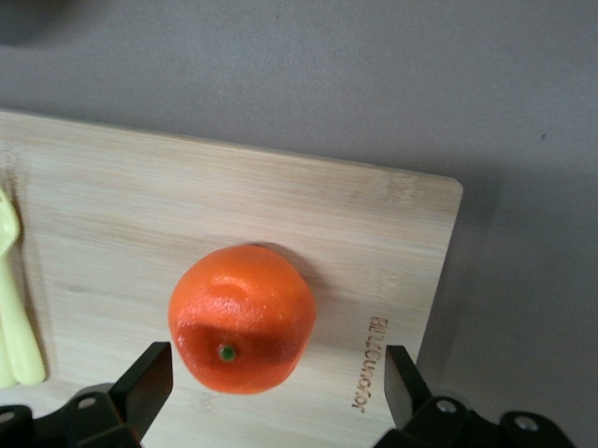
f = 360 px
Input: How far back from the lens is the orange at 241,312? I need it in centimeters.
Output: Approximately 17 cm.
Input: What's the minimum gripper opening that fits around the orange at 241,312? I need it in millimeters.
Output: My estimate is 70 mm.
